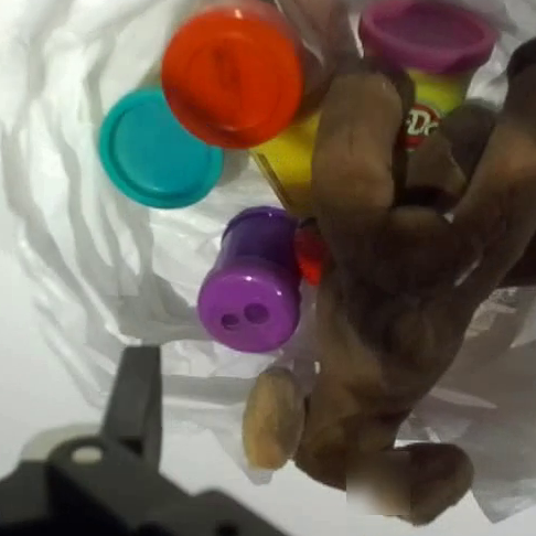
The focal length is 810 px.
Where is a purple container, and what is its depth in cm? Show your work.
Position in the image: (250, 296)
Endpoints: (205, 279), (299, 279)
Apparent span = 299 - 205 = 94 px
Physical span: about 4.1 cm
Depth = focal length * physical span / apparent span = 810 * 4.1 / 94 = 35.3 cm
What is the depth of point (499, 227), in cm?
22.3
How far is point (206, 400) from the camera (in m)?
0.339
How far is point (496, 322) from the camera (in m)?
0.382
